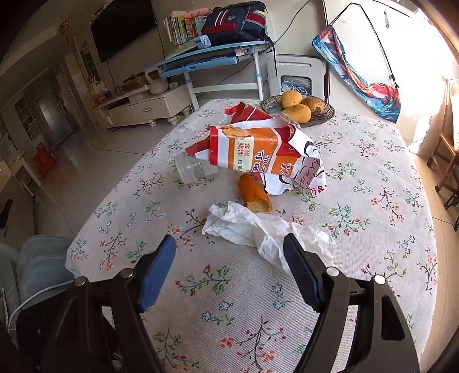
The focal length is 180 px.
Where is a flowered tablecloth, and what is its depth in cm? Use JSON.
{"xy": [229, 287], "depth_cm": 14.0}
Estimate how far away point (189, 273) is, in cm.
15.5
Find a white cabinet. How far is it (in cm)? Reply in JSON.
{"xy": [138, 109], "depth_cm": 140.3}
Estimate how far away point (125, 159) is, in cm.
125.7
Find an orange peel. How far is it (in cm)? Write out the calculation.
Position in the image: (254, 192)
Opposite edges: (243, 201), (263, 188)
Size in pixels = √((263 - 243)² + (201 - 188)²) = 24 px
Physical size ≈ 2.6 cm
Depth = focal length × physical size / size in pixels = 180 × 2.6 / 24 = 19.5 cm
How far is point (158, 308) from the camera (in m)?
0.131
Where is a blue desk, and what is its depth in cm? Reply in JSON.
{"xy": [206, 60], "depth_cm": 78.2}
